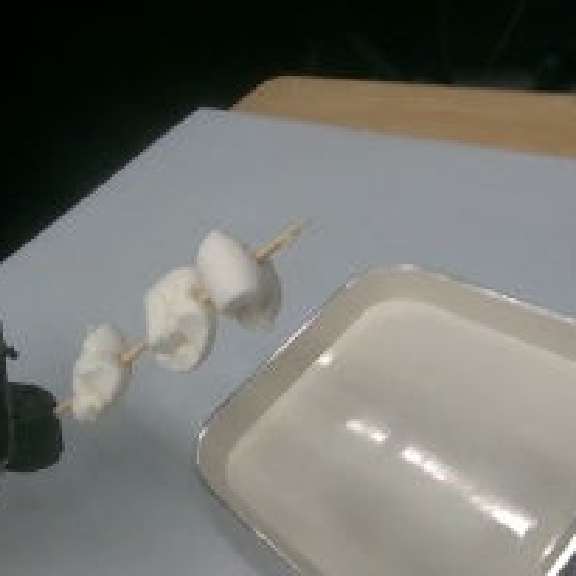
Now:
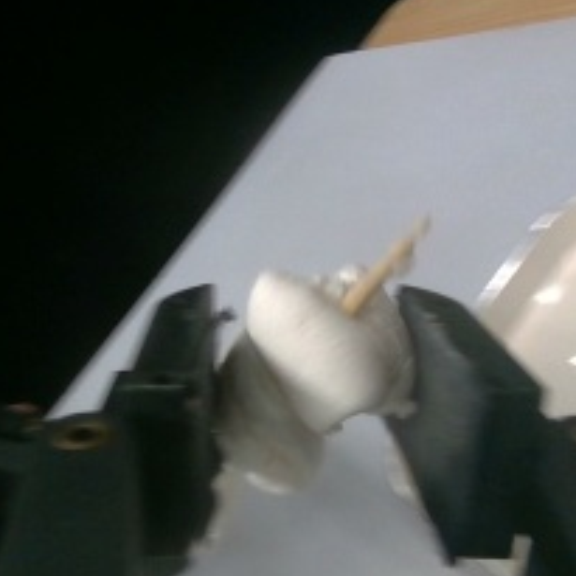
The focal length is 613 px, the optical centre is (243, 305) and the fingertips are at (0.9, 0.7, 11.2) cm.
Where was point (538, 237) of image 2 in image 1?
[338, 296]
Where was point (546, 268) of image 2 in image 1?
[347, 322]
